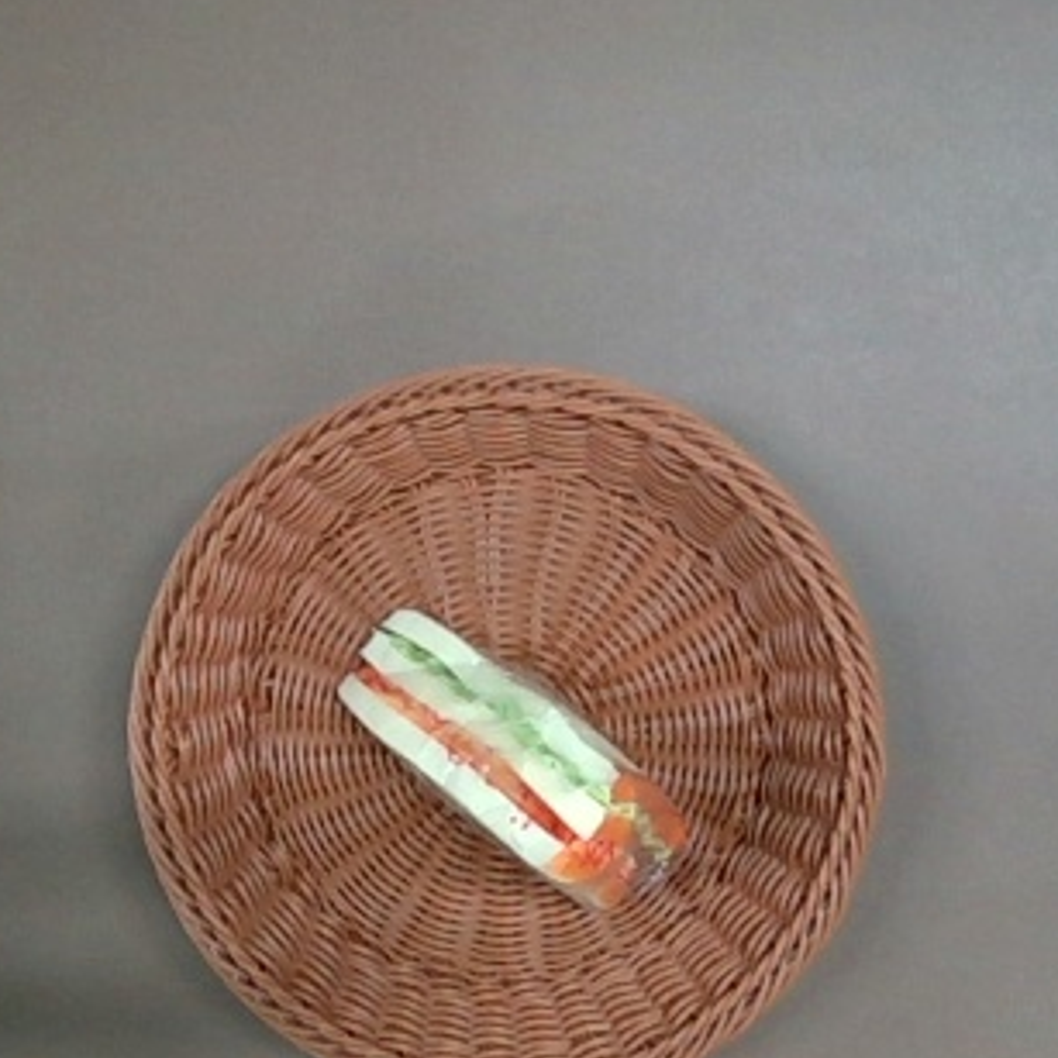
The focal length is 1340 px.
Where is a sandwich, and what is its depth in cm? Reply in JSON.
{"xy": [518, 759], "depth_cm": 47.0}
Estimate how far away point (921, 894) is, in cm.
57.4
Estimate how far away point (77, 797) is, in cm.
59.3
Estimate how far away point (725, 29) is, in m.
0.54
